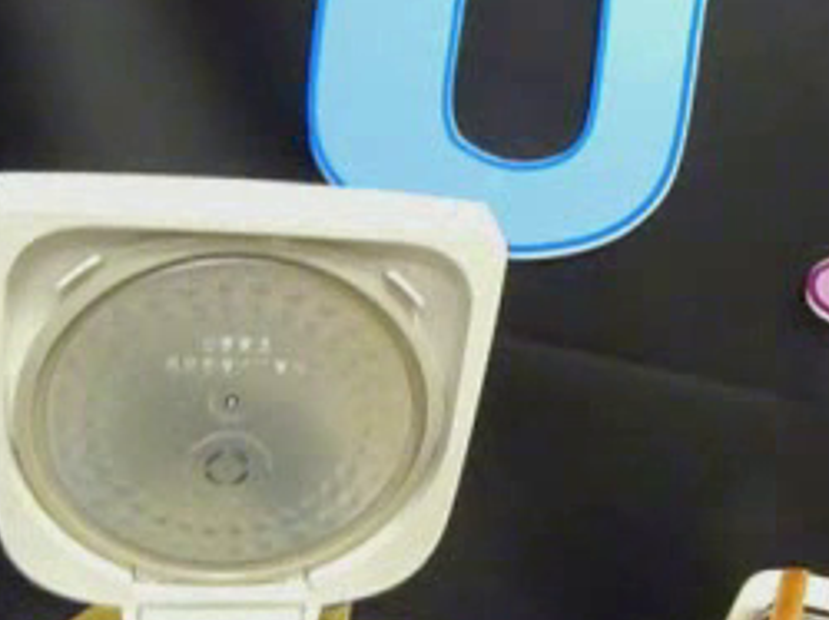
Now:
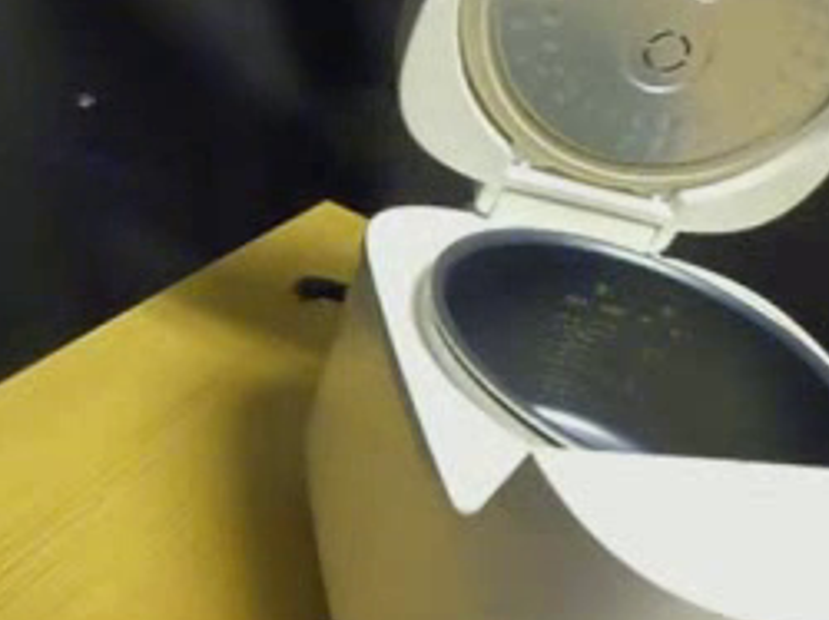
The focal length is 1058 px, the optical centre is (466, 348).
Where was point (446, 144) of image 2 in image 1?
[66, 582]
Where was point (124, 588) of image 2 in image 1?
out of view
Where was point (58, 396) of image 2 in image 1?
out of view
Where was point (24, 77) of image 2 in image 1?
out of view
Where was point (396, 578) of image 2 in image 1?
out of view
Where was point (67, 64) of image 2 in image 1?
out of view
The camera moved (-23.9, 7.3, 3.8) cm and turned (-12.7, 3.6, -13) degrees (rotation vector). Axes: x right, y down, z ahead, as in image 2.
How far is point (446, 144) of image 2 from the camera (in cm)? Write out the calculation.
In image 1: (66, 582)
Lens distortion: too large to triangulate
Depth ≈ 46.8 cm
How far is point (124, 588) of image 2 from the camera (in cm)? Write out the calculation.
In image 1: out of view, so can't triangulate
Depth ≈ 41.1 cm
